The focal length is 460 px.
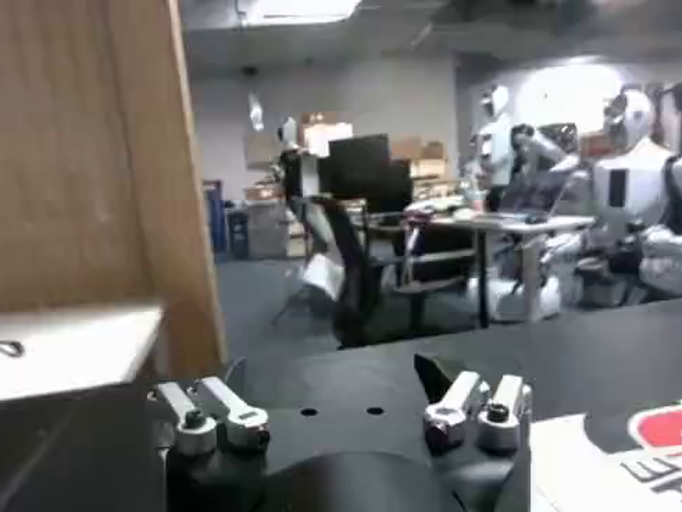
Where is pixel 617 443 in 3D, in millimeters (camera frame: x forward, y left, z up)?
(410, -238, -162)

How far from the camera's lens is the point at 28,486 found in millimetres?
406

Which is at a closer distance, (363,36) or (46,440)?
(46,440)

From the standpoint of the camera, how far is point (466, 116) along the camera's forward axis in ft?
20.711

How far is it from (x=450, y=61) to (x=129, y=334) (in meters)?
6.315

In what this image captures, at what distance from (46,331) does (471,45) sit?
21.164 feet

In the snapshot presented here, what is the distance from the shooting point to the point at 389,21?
5.942 metres

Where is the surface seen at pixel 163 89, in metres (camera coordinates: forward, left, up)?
(1.002, 0.401, 0.374)

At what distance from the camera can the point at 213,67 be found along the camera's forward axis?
6.352m

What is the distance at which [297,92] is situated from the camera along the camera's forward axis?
6.353 metres

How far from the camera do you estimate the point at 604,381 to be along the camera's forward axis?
519 millimetres

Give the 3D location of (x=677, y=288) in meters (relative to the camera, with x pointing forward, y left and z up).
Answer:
(2.076, -1.454, -0.142)

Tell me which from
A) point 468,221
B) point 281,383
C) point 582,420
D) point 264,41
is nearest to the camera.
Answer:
point 582,420

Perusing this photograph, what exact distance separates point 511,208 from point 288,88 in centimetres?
497.5

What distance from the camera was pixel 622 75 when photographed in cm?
611.8

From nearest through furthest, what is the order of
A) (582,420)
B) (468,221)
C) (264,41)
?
1. (582,420)
2. (468,221)
3. (264,41)

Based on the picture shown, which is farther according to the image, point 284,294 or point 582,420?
point 284,294

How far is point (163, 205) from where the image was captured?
45.32 inches

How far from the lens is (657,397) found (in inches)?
18.98

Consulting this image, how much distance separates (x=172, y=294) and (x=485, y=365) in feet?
2.923

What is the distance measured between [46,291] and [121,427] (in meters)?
0.981

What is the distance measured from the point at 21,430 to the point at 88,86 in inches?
40.90

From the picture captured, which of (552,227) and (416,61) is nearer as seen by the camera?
(552,227)
